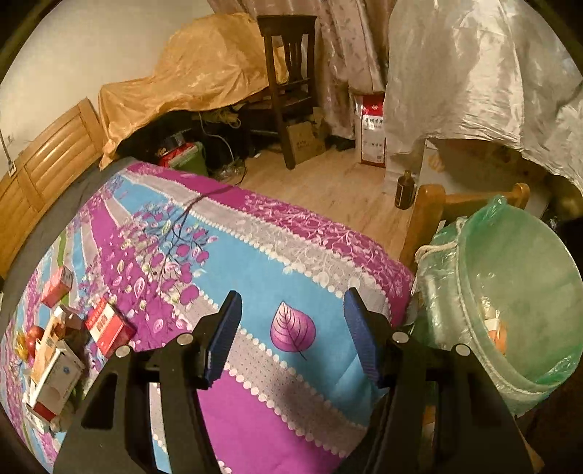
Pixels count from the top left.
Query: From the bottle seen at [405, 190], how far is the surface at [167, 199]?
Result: Around 92.1cm
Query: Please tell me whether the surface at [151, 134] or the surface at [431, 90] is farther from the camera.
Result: The surface at [151, 134]
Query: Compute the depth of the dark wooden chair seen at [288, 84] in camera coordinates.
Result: Around 106.1cm
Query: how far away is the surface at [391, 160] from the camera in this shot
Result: Around 91.5cm
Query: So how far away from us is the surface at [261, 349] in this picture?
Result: Around 17.8cm
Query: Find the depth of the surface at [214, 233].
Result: Around 28.8cm
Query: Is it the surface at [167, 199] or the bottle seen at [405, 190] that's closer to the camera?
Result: The surface at [167, 199]
